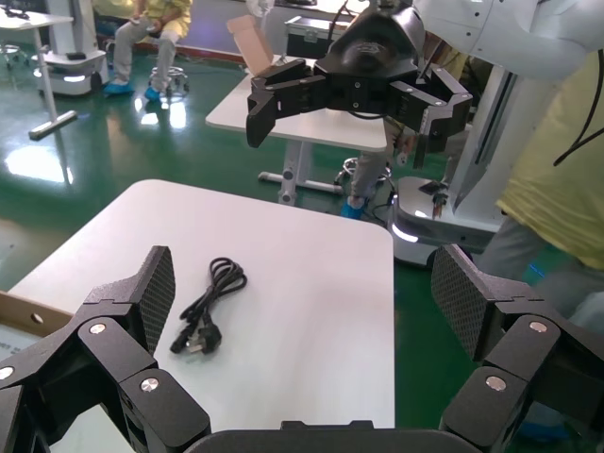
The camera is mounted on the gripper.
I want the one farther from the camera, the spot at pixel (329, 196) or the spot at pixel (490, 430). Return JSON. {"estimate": "spot at pixel (329, 196)"}
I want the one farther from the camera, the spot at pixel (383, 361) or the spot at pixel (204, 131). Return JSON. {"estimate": "spot at pixel (204, 131)"}
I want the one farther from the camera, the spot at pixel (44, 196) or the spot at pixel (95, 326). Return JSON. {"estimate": "spot at pixel (44, 196)"}
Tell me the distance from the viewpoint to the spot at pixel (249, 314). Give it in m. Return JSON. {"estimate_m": 0.622}
